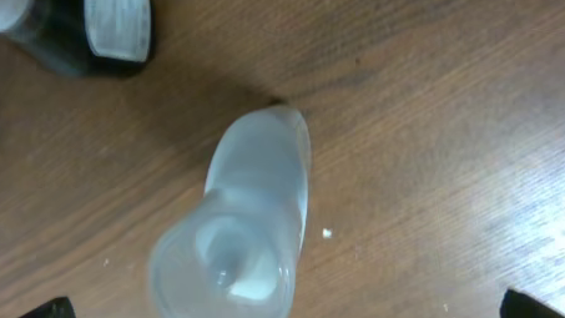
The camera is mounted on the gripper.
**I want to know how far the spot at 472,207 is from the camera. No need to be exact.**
21 centimeters.

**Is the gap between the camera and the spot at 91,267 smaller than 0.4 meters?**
Yep.

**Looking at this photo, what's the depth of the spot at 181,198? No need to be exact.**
22 centimeters.

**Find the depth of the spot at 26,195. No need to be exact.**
23 centimeters.

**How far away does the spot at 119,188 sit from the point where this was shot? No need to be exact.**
23 centimeters.

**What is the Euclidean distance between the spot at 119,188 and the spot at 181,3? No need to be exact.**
11 centimeters.

